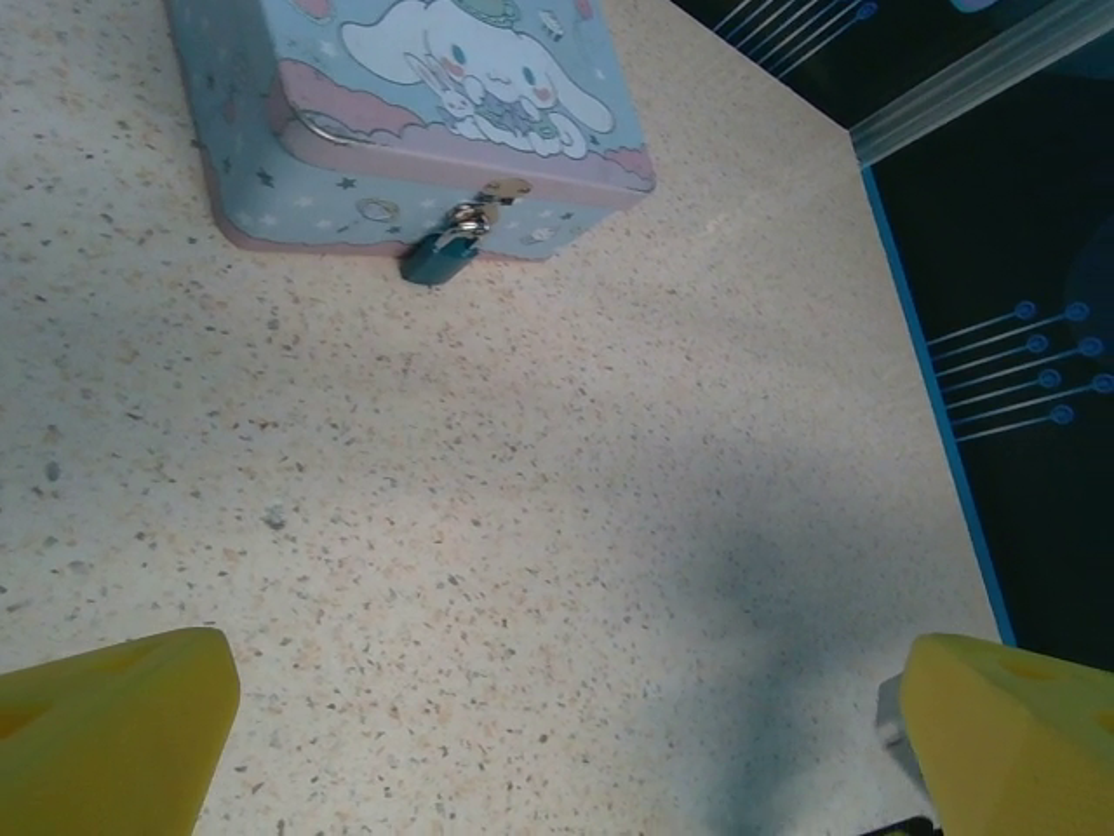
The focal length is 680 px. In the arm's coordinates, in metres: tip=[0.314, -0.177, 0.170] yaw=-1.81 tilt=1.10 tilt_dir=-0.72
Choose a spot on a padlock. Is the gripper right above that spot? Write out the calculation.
Padlock: pixel (437, 260)
Spot straight below the gripper: (215, 696)
Offset right in the picture ≈ 0.045 m
Offset up in the picture ≈ 0.170 m
Picture right, in the arm's axes = (cos(yaw), sin(yaw)) = (cos(-1.81), sin(-1.81)) = (-0.237, -0.972)
Picture up, in the arm's axes = (-sin(yaw), cos(yaw)) = (0.972, -0.237)
Move = offset right * picture right + offset up * picture up = 0.045 * (-0.237, -0.972) + 0.170 * (0.972, -0.237) = (0.155, -0.084) m
New position = tip + move = (0.314, -0.177) + (0.155, -0.084) = (0.469, -0.261) m
Distance to move = sqrt(0.155^2 + (-0.084)^2) = 0.176 m
Lined up (within 0.02 m)? 0.176 >= 0.02, so no
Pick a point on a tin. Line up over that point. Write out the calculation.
Tin: pixel (420, 105)
Spot straight below the gripper: (215, 696)
Offset right in the picture ≈ 0.002 m
Offset up in the picture ≈ 0.180 m
Picture right, in the arm's axes = (cos(yaw), sin(yaw)) = (cos(-1.81), sin(-1.81)) = (-0.237, -0.972)
Picture up, in the arm's axes = (-sin(yaw), cos(yaw)) = (0.972, -0.237)
Move = offset right * picture right + offset up * picture up = 0.002 * (-0.237, -0.972) + 0.180 * (0.972, -0.237) = (0.174, -0.045) m
New position = tip + move = (0.314, -0.177) + (0.174, -0.045) = (0.488, -0.222) m
Distance to move = sqrt(0.174^2 + (-0.045)^2) = 0.180 m
Lined up to begin with (within 0.02 m)? 0.180 >= 0.02, so no
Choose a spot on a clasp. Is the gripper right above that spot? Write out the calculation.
Clasp: pixel (507, 185)
Spot straight below the gripper: (215, 696)
Offset right in the picture ≈ 0.045 m
Offset up in the picture ≈ 0.178 m
Picture right, in the arm's axes = (cos(yaw), sin(yaw)) = (cos(-1.81), sin(-1.81)) = (-0.237, -0.972)
Picture up, in the arm's axes = (-sin(yaw), cos(yaw)) = (0.972, -0.237)
Move = offset right * picture right + offset up * picture up = 0.045 * (-0.237, -0.972) + 0.178 * (0.972, -0.237) = (0.162, -0.086) m
New position = tip + move = (0.314, -0.177) + (0.162, -0.086) = (0.476, -0.263) m
Distance to move = sqrt(0.162^2 + (-0.086)^2) = 0.183 m
Lined up (within 0.02 m)? 0.183 >= 0.02, so no
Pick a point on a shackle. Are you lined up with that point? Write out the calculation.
Shackle: pixel (465, 227)
Spot straight below the gripper: (215, 696)
Offset right in the picture ≈ 0.045 m
Offset up in the picture ≈ 0.175 m
Picture right, in the arm's axes = (cos(yaw), sin(yaw)) = (cos(-1.81), sin(-1.81)) = (-0.237, -0.972)
Picture up, in the arm's axes = (-sin(yaw), cos(yaw)) = (0.972, -0.237)
Move = offset right * picture right + offset up * picture up = 0.045 * (-0.237, -0.972) + 0.175 * (0.972, -0.237) = (0.159, -0.085) m
New position = tip + move = (0.314, -0.177) + (0.159, -0.085) = (0.473, -0.262) m
Distance to move = sqrt(0.159^2 + (-0.085)^2) = 0.180 m
Lined up (within 0.02 m)? 0.180 >= 0.02, so no
